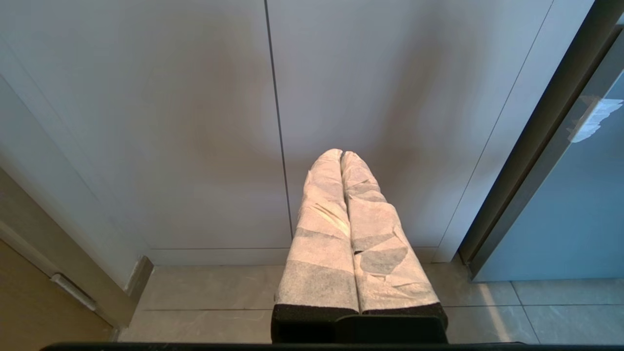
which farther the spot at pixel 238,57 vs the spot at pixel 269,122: the spot at pixel 269,122
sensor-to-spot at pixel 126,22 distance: 51.4 cm
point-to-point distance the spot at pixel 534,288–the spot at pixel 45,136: 139.2 cm
